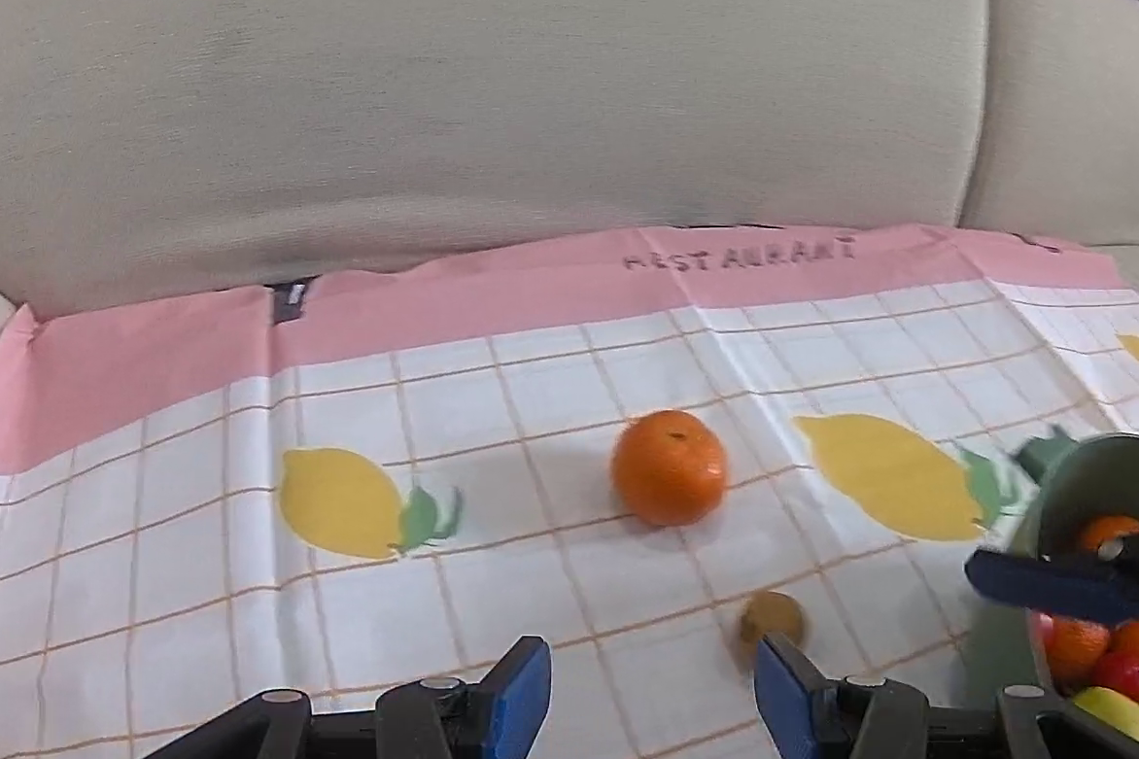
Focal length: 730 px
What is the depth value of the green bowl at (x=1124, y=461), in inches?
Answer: 10.6
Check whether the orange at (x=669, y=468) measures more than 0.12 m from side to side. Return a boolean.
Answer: False
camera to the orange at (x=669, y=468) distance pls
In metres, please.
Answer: 0.276
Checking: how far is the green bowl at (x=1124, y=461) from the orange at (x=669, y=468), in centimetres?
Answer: 20.0
